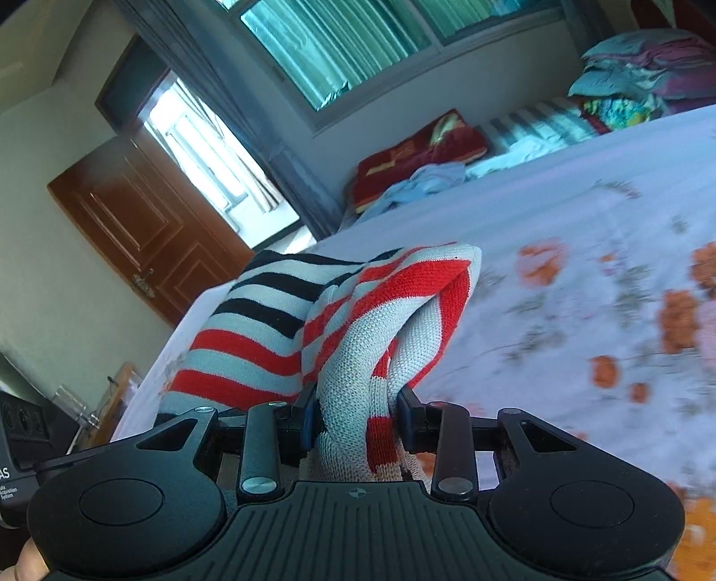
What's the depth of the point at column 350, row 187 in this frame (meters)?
1.795 m.
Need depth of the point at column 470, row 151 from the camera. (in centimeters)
111.2 cm.
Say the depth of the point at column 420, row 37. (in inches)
50.4 in.
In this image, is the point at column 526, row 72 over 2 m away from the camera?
No.
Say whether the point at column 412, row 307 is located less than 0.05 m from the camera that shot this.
No.
